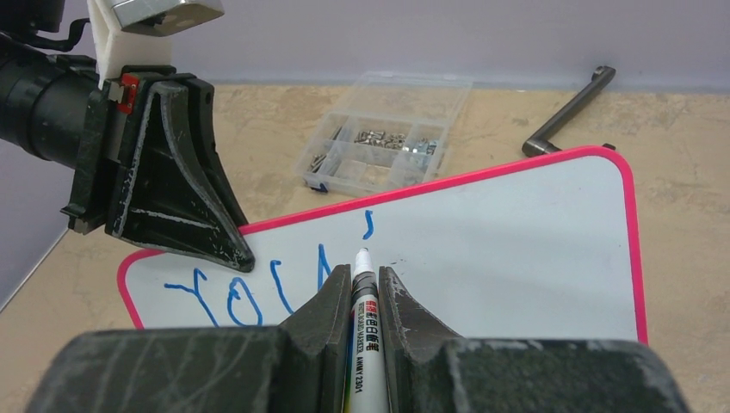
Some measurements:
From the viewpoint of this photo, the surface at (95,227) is 8 in away.
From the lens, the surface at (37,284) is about 23 in away.
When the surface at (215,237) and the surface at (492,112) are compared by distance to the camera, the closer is the surface at (215,237).
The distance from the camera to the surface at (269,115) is 27 in.
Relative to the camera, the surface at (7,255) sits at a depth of 24 in.
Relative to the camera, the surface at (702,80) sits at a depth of 20 in.
